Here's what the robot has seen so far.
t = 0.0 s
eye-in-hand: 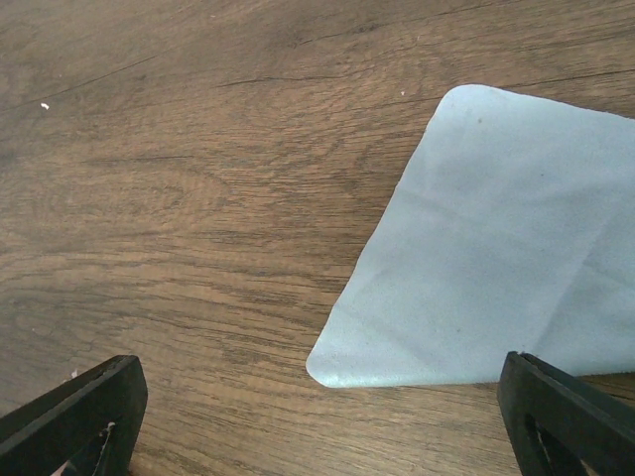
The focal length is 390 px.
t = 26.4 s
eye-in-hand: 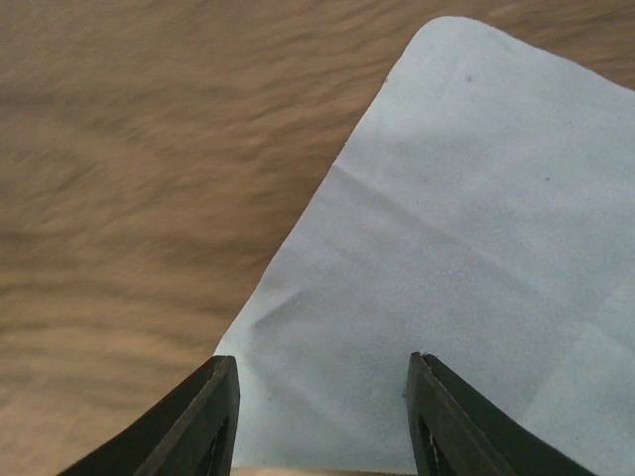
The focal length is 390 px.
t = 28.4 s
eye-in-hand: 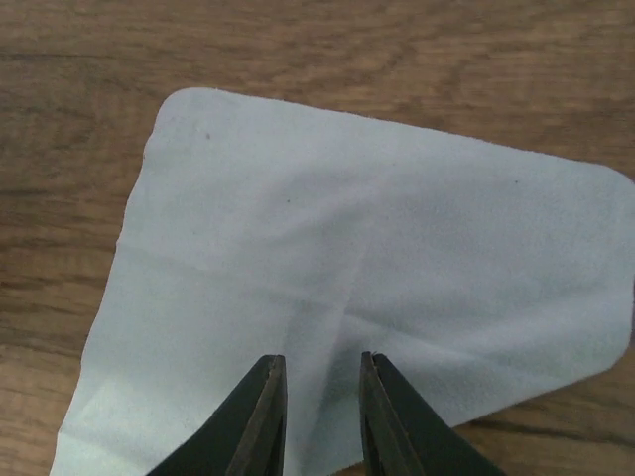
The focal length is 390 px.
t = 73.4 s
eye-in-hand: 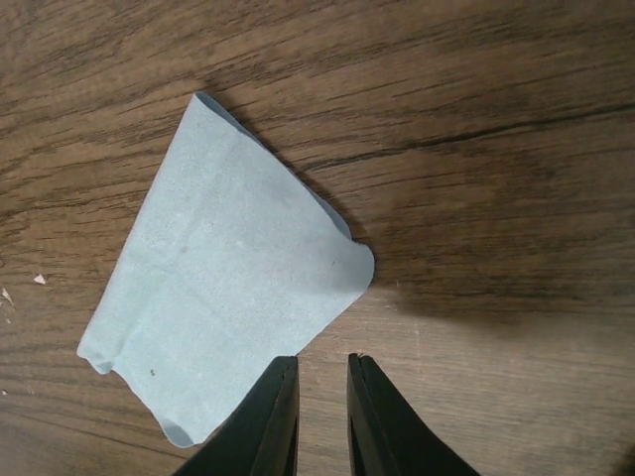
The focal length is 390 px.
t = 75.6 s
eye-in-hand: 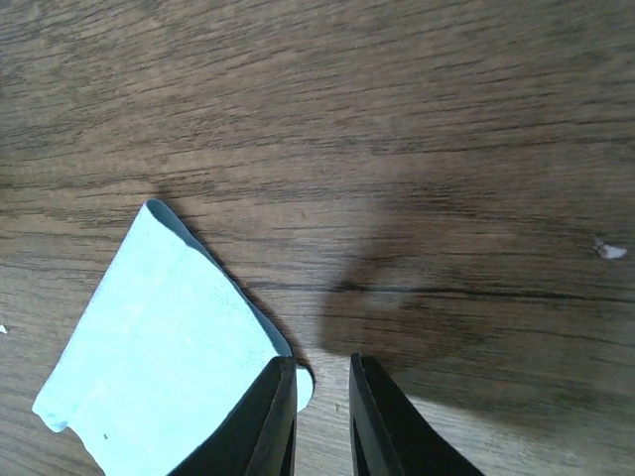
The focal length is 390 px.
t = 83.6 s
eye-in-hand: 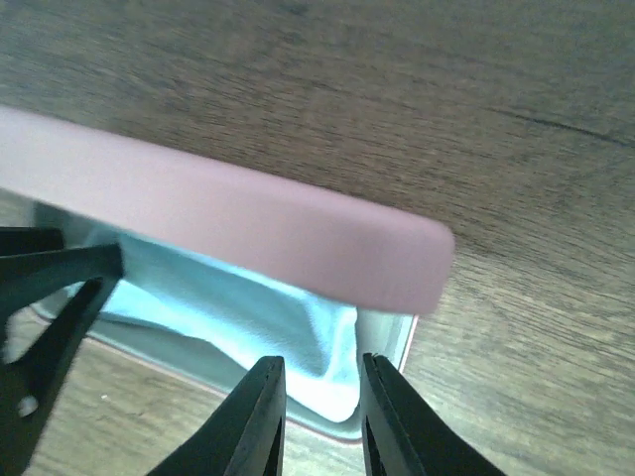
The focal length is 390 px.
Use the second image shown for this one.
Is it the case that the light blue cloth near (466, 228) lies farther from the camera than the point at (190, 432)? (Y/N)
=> Y.
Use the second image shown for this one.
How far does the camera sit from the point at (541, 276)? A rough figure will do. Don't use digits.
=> Ninety-four millimetres.
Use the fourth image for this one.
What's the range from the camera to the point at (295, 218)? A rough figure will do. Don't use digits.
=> One hundred twelve millimetres.
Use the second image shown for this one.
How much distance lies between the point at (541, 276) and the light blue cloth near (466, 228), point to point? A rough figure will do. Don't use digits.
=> Twenty-one millimetres.
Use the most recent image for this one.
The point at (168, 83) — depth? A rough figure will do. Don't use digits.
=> One hundred fifty-one millimetres.
